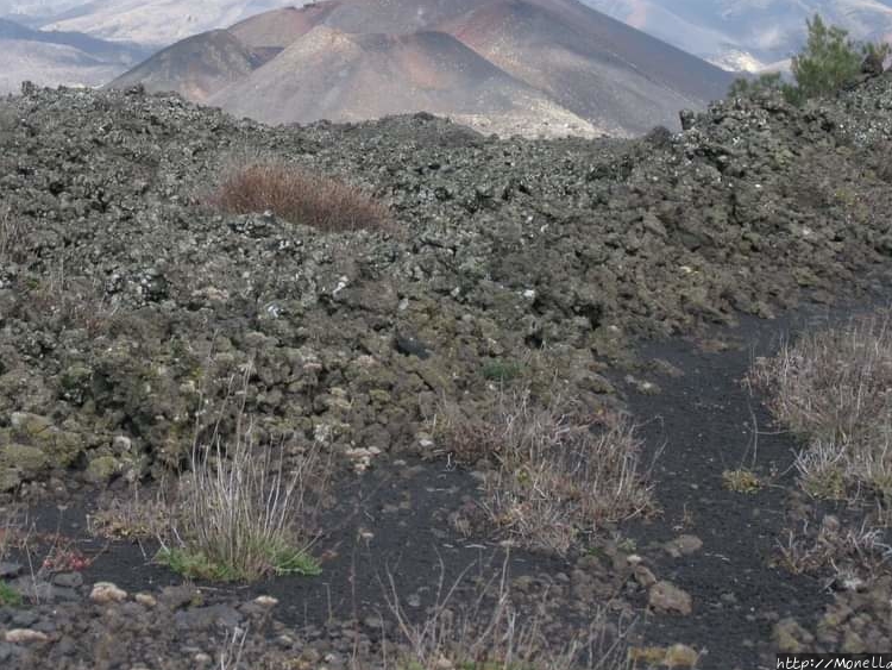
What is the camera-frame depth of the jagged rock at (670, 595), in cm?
425.4
